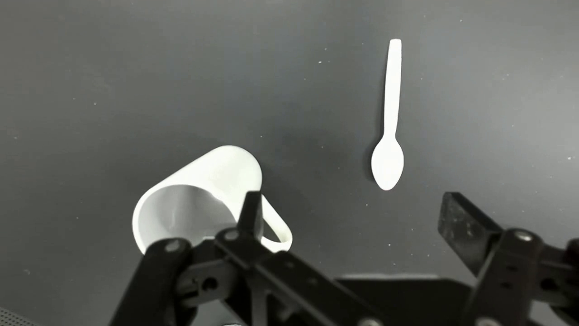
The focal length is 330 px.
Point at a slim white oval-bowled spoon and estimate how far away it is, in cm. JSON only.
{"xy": [391, 115], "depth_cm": 32.7}
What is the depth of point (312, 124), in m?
0.343
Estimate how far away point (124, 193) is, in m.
0.392
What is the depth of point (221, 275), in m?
0.114
